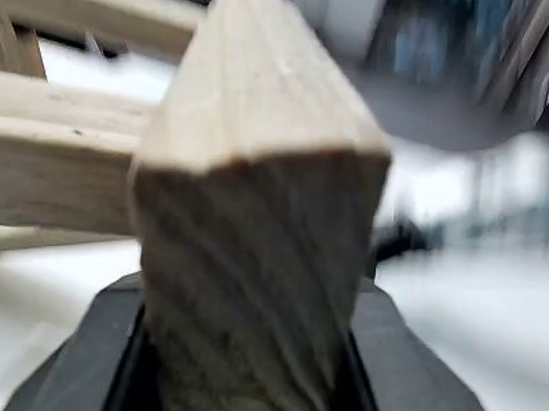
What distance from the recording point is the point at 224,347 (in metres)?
0.06

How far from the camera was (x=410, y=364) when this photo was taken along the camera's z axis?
0.193 ft

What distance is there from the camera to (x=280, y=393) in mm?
63

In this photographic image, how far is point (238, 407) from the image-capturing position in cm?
6.3

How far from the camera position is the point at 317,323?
5.9cm

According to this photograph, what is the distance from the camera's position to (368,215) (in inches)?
2.24

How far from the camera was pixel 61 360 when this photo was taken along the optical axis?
5.5 centimetres
